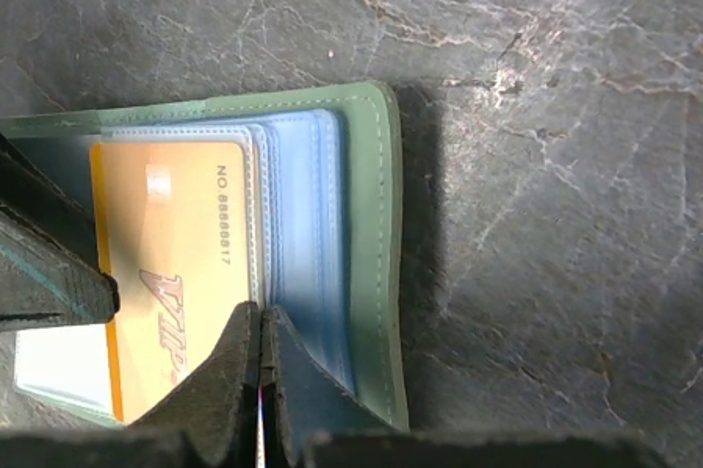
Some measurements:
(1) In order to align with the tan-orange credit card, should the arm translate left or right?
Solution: left
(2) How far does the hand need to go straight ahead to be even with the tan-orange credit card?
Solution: about 2.9 centimetres
